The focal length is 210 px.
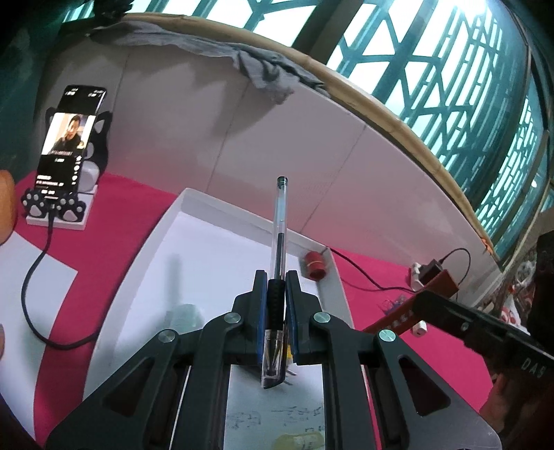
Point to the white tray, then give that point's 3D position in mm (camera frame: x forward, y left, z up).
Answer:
[163, 228], at (232, 133, -3)

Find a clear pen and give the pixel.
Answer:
[279,222]

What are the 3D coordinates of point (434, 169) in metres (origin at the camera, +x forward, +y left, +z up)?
(0.414, -0.408, 0.146)

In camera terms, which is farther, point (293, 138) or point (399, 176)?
point (399, 176)

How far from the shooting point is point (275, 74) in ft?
0.757

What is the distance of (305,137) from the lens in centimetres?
30.6

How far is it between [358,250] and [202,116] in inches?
16.90

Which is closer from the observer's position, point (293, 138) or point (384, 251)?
point (293, 138)

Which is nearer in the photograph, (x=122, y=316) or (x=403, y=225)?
(x=122, y=316)

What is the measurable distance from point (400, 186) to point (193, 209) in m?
0.395

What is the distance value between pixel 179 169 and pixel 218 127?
0.090 meters

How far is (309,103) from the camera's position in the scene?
0.898 feet

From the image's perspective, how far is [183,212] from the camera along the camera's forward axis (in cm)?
30.0

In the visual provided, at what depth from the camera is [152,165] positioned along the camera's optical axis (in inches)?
11.51

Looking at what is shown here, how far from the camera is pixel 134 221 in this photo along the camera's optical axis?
24.5cm

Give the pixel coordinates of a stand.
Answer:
(89, 176)

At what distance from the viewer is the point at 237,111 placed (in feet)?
0.880

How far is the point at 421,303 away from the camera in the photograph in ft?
0.329

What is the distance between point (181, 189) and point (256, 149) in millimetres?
140

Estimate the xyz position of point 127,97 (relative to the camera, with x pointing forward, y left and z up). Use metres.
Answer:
(0.217, 0.218, 0.193)
